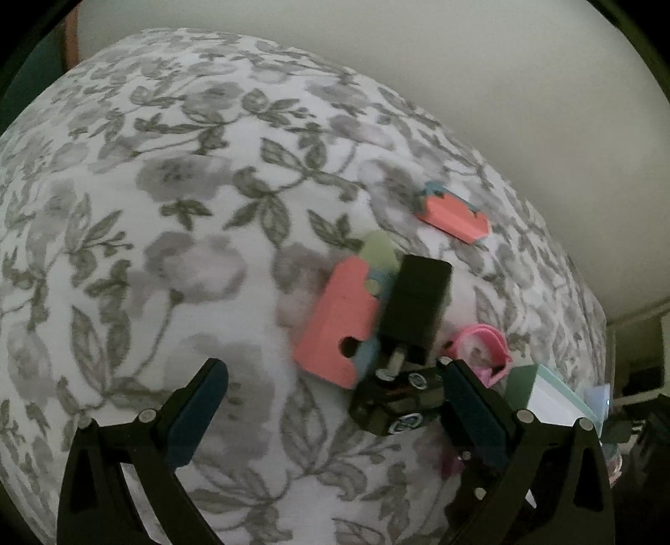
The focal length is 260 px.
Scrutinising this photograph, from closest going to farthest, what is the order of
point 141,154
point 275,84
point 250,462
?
point 250,462, point 141,154, point 275,84

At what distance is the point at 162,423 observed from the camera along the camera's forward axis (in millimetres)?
61

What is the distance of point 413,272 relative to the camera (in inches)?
5.46

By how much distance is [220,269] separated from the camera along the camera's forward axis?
5.53 inches

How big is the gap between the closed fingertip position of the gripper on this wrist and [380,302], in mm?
40

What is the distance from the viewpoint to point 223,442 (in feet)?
0.368

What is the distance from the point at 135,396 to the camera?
10.3cm

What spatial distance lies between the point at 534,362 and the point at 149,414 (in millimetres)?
306

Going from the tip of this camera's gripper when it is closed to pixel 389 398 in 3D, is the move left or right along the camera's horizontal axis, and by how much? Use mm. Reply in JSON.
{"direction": "right", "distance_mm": 27}

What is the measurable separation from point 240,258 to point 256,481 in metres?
0.131

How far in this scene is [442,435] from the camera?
149 millimetres

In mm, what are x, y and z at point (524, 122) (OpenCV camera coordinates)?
(272, -236, 232)

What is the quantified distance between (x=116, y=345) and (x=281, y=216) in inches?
5.26

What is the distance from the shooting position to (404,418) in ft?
0.372

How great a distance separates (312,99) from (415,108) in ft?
0.484

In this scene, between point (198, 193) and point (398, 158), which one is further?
point (398, 158)

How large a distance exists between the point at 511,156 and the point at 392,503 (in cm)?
44.6

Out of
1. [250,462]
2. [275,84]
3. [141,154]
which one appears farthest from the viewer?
[275,84]

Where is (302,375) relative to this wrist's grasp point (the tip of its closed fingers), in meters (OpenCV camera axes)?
(-0.017, 0.014, 0.006)

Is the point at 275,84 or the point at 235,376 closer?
the point at 235,376

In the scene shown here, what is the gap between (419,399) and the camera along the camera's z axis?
0.391 feet

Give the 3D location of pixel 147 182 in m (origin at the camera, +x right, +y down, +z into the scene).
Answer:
(-0.136, -0.077, 0.140)

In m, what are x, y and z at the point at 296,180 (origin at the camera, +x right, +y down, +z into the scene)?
(-0.027, -0.078, 0.174)

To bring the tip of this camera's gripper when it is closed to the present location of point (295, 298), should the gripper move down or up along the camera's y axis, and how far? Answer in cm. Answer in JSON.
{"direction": "up", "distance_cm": 2.9}

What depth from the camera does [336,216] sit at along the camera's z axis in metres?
0.174

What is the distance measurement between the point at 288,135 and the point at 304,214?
8.4 centimetres

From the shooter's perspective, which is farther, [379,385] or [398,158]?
[398,158]
